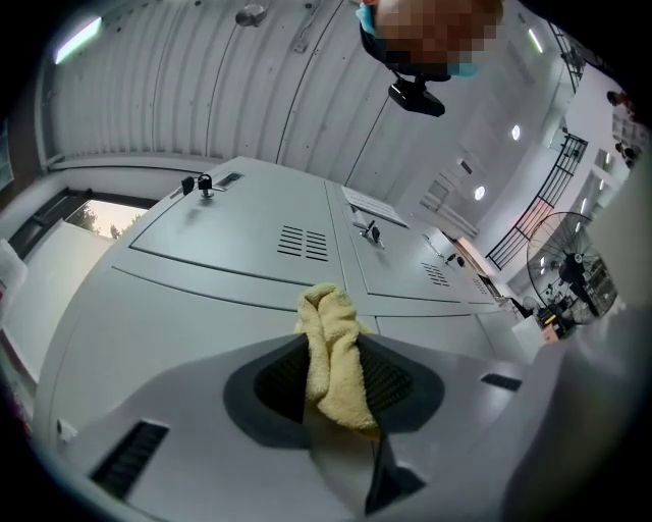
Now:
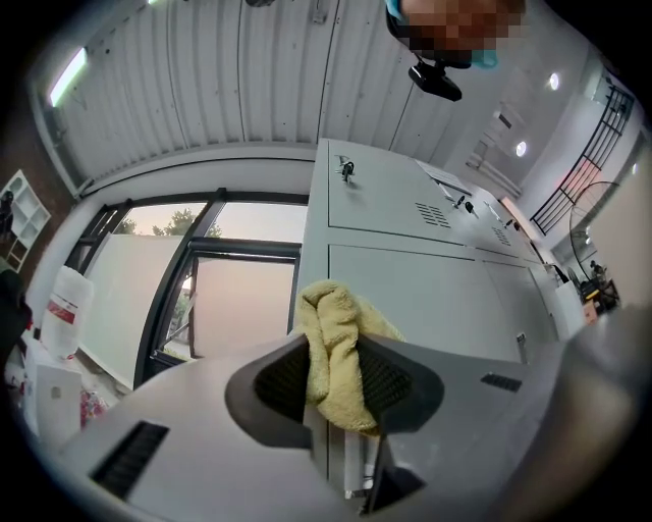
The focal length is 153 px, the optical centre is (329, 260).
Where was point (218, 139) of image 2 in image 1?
[182, 149]
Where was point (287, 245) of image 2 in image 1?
hidden
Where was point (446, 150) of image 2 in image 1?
[401, 189]
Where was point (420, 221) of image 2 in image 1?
[264, 249]
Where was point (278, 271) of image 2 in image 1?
hidden
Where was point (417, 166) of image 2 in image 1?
[337, 192]
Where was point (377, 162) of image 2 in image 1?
[278, 182]
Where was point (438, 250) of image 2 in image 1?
[262, 295]
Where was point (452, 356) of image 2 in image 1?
on the gripper
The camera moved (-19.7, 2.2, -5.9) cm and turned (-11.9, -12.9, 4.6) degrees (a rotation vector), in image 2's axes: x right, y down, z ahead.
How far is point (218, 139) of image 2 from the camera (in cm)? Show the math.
Match in image 1: (182, 149)
Lens distortion: too large to triangulate
Depth: about 109.9 cm
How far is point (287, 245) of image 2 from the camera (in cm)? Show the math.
Match in image 1: hidden, so can't triangulate
Depth: about 101.4 cm
